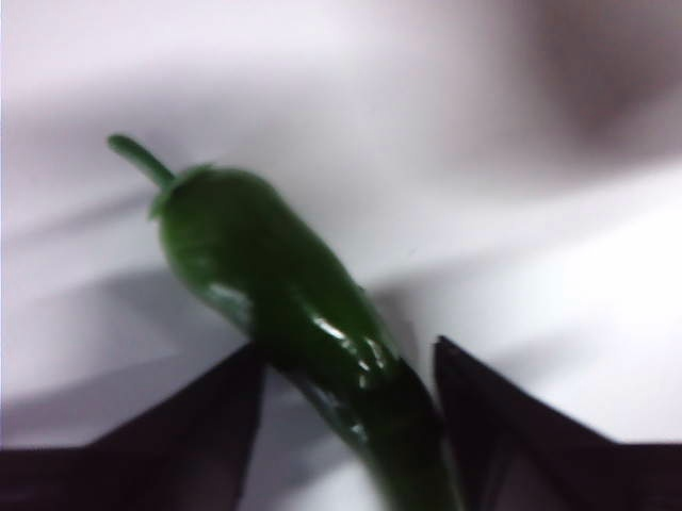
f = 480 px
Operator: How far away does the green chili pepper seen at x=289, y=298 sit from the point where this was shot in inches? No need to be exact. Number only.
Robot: 4
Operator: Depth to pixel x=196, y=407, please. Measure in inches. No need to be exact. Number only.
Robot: 4
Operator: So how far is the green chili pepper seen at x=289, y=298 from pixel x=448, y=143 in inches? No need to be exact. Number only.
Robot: 3
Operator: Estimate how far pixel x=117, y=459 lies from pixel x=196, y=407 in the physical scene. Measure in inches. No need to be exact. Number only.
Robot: 1
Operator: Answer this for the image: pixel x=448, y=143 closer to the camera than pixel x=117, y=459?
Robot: No.
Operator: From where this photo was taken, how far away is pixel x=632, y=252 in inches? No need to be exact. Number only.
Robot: 6
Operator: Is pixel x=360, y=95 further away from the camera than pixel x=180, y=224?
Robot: Yes.
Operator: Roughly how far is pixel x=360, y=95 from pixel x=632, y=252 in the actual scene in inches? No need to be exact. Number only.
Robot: 4
